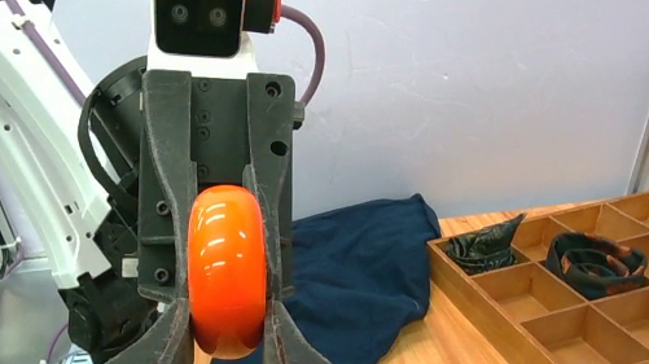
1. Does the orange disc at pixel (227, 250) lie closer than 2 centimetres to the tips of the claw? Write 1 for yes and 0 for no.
0
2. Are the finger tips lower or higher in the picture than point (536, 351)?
higher
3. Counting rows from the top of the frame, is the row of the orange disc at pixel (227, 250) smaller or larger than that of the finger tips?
smaller
